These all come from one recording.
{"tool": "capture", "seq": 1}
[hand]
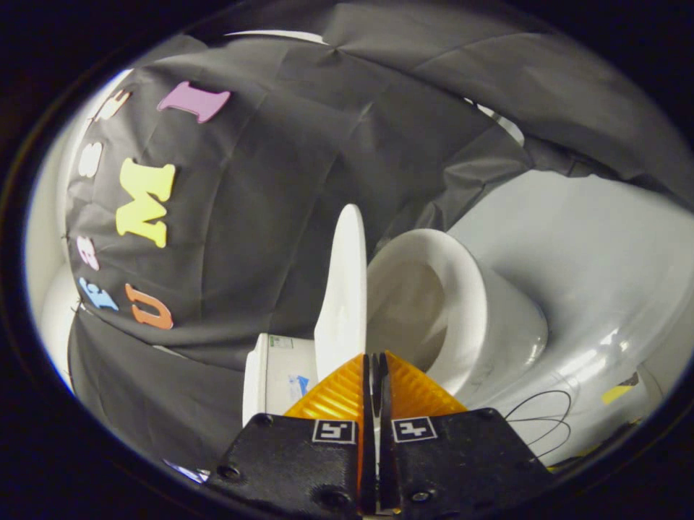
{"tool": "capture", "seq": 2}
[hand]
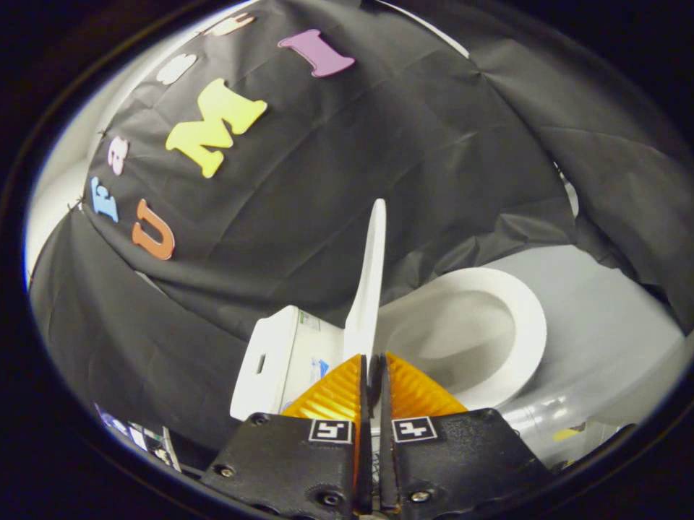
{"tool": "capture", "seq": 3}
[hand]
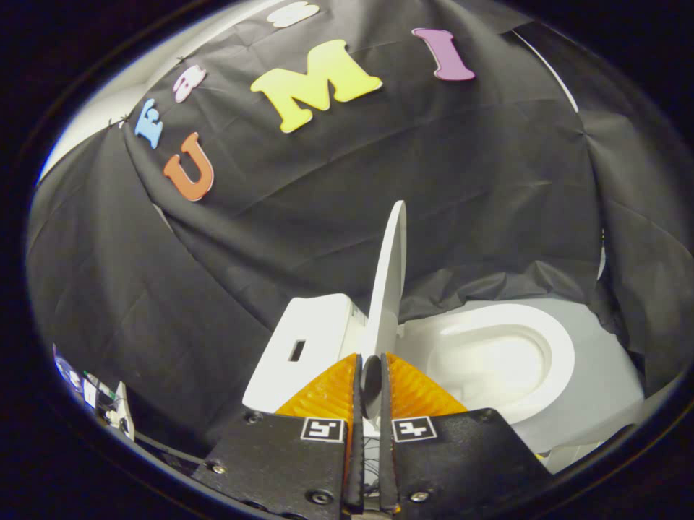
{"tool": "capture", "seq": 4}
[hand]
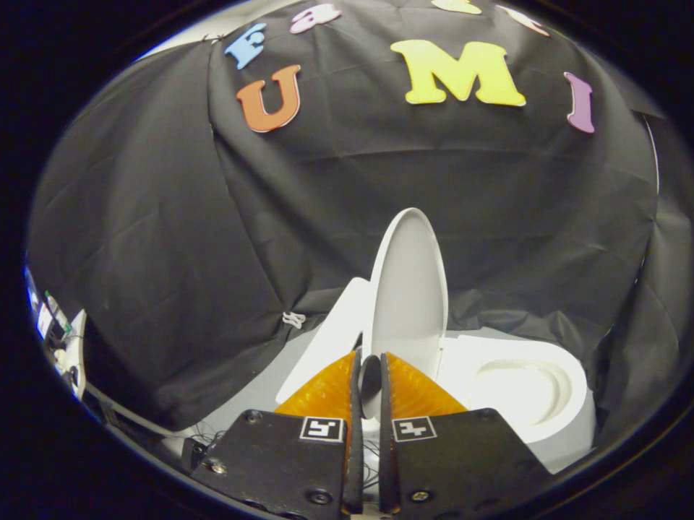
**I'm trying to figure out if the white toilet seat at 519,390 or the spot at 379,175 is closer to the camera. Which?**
The white toilet seat at 519,390

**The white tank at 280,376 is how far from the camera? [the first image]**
Approximately 45.1 cm

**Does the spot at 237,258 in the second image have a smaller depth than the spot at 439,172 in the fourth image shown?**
No

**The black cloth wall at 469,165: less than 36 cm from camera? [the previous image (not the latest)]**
No

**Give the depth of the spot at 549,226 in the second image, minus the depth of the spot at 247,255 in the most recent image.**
-45.0 cm

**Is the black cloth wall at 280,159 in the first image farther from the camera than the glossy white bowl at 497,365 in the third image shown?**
Yes

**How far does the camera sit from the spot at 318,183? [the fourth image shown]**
Approximately 91.9 cm

